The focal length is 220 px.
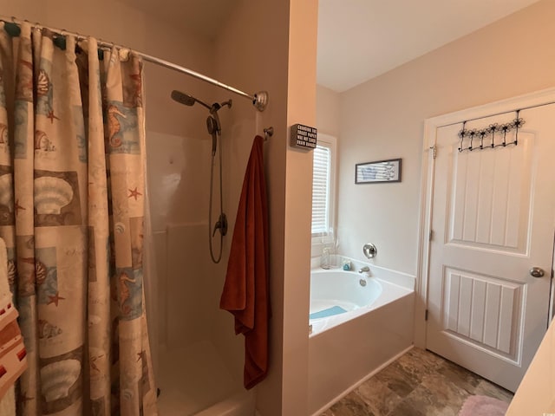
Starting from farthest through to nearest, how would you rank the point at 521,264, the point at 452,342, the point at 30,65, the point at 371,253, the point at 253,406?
the point at 371,253
the point at 452,342
the point at 521,264
the point at 253,406
the point at 30,65

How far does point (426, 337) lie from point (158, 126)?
2.95 m

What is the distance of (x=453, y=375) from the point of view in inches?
68.3

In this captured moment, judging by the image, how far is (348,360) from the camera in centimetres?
154

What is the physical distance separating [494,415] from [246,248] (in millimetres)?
1901

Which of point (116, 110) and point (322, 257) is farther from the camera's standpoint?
point (322, 257)

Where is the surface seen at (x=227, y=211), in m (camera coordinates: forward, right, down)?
(1.56, -0.36, 0.03)

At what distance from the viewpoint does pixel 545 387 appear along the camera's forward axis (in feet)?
1.95

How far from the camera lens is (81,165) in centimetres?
83

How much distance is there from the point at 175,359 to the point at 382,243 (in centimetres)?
218

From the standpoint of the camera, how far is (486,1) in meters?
1.47

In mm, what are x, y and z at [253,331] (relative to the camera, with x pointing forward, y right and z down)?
(1109, -121, 628)

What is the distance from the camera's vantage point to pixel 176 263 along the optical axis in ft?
5.81

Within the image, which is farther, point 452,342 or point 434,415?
point 452,342

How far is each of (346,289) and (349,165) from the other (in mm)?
1469

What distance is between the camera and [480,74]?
1.71 metres

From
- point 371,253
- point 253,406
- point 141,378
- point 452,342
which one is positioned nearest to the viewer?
point 141,378

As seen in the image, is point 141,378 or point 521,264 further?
point 521,264

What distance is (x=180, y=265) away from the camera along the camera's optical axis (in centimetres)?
179

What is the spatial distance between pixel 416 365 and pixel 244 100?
2.48 meters

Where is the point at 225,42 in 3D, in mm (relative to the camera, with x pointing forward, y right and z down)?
(1650, -397, -1255)

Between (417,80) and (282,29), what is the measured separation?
1.71 meters

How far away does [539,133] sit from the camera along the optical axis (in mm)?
1472
